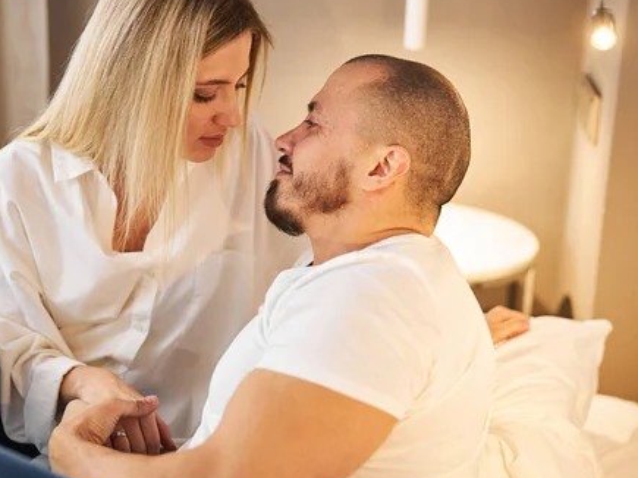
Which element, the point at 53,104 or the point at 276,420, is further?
the point at 53,104

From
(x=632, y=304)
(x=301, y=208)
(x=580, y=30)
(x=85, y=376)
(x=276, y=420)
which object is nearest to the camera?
(x=276, y=420)

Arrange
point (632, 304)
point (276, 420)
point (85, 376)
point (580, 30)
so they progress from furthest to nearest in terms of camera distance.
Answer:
point (580, 30)
point (632, 304)
point (85, 376)
point (276, 420)

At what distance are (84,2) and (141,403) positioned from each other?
139cm

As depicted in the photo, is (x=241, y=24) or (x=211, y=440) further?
(x=241, y=24)

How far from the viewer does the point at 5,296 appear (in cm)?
171

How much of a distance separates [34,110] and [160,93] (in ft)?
2.78

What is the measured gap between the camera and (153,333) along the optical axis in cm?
186

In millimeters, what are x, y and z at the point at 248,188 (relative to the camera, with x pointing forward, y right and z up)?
(1935, -121, 87)

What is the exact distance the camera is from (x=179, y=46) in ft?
5.39

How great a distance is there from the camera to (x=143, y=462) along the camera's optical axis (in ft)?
3.75

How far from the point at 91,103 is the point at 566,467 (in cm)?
87

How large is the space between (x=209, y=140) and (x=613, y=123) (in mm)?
729

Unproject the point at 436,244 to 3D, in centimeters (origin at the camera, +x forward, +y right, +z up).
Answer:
(124, 13, -1)

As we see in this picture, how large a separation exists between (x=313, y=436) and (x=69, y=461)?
12.3 inches

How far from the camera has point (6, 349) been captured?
1654 millimetres

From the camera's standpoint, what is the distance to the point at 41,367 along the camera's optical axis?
1.63m

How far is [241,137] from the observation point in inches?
74.8

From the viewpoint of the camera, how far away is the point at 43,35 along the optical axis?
2.36 meters

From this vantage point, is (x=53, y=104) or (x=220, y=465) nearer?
(x=220, y=465)

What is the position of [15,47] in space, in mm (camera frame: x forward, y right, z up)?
(2370, -645, 407)

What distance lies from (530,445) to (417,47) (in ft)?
3.09

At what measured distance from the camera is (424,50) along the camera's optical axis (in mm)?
2490
